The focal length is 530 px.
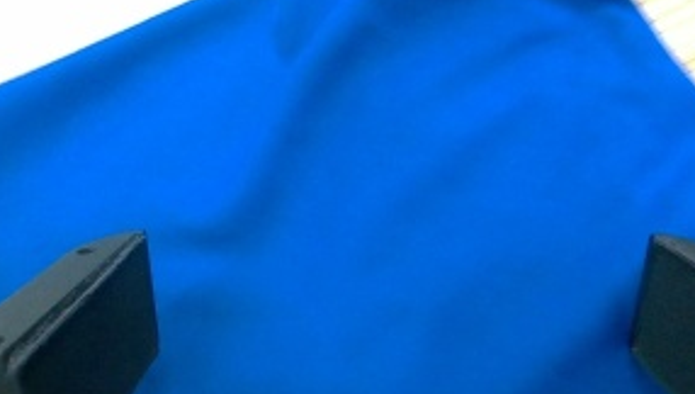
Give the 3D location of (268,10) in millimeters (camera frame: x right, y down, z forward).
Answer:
(-21, -50, 144)

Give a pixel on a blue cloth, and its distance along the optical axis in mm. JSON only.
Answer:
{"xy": [414, 207], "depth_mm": 114}

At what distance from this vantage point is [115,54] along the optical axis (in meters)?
0.14

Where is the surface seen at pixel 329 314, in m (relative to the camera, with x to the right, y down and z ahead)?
(-0.004, 0.024, 0.104)

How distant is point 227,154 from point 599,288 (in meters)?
0.09

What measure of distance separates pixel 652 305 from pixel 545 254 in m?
0.02

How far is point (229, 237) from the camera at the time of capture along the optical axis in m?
0.12

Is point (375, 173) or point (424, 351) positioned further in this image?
point (375, 173)

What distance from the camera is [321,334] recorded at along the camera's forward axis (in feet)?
0.33

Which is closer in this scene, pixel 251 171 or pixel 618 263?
pixel 618 263

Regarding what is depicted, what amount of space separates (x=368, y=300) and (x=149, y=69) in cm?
8.5

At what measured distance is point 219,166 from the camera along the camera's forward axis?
12.5 cm

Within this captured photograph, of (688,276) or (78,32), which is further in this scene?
(78,32)

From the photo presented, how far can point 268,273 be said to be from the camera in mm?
115

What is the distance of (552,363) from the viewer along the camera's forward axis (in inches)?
3.55

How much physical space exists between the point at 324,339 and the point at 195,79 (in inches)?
3.01

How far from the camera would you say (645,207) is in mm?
102

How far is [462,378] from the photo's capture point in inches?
3.51
